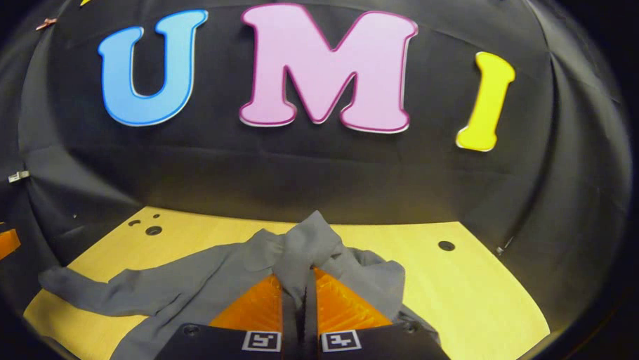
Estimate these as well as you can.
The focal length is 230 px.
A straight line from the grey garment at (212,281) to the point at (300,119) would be 437 mm long.
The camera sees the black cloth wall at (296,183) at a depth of 567 mm.
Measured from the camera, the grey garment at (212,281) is 389 mm away.
